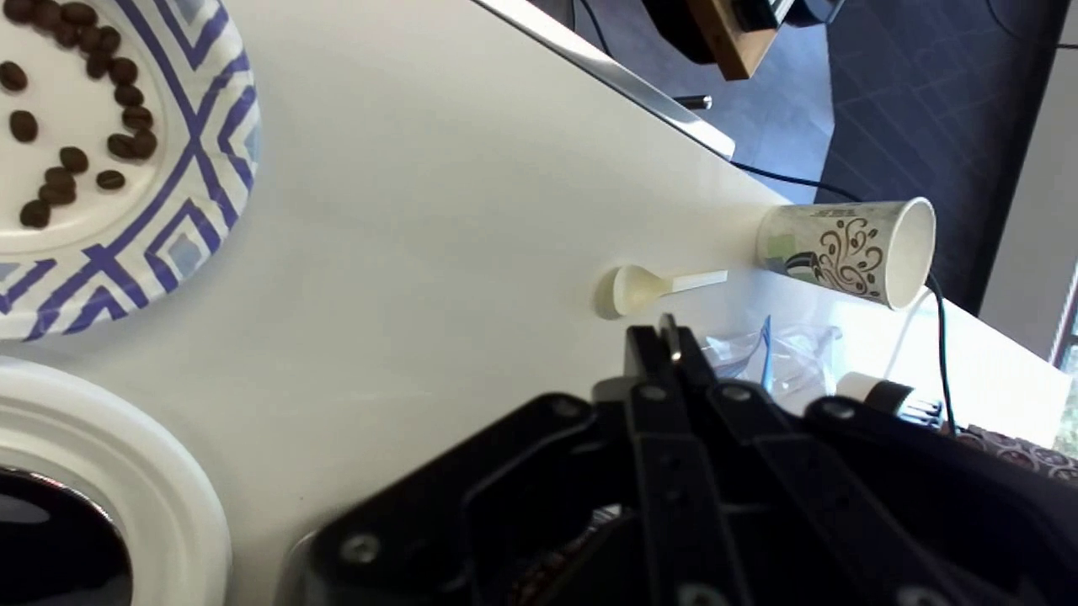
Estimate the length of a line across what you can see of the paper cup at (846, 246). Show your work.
True span: about 6.9 cm
Edge pixels: (846, 204), (846, 292)
Span in the image = 292 - 204 = 88 px
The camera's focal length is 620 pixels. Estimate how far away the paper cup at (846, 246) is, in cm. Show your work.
Distance from the camera = focal length * true span / span in the image = 620 * 6.9 / 88 = 48.6 cm
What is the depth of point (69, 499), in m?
0.237
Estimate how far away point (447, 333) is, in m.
0.347
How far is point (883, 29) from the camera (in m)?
2.441
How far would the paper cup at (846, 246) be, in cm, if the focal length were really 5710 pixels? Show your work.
Distance from the camera = focal length * true span / span in the image = 5710 * 6.9 / 88 = 447.7 cm
